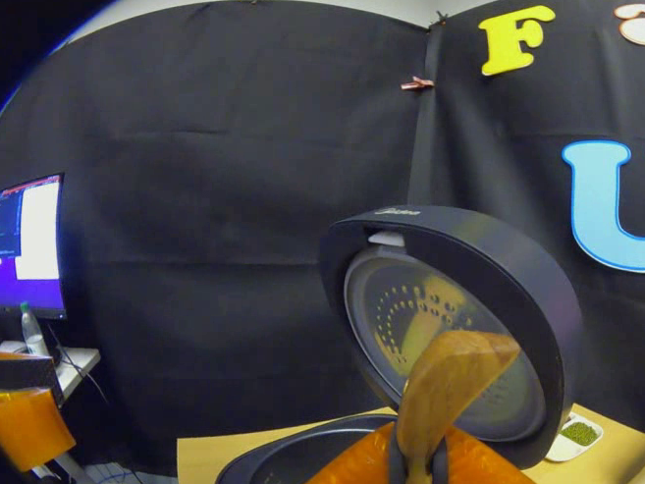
Query: The open black rice cooker located at (x=453, y=315) closer than the tan wooden spoon located at (x=446, y=383)? Return a boolean.
Result: False
Query: In this photo, does the point at (x=441, y=139) lie less than 55 in from the point the shot was taken from? Return a boolean.
Result: True
Query: Measure the tan wooden spoon located at (x=446, y=383) to the point at (x=257, y=370), straight line. Report lengths in inches.
Result: About 43.3 in
Query: Checking: how far is the open black rice cooker located at (x=453, y=315) from the point at (x=441, y=139) in inches?
Result: About 35.4 in
Query: Which is further into the scene, the point at (x=621, y=310) or the point at (x=586, y=467)?
Result: The point at (x=621, y=310)
Query: For this image, determine the depth of the point at (x=607, y=364). Report lengths in inches.
Result: About 15.5 in
Query: What depth does the camera see the point at (x=229, y=259) at in inches?
Result: About 38.0 in
Query: Given 20 in, is the point at (x=257, y=370) nearer the camera than that? Return a boolean.
Result: False
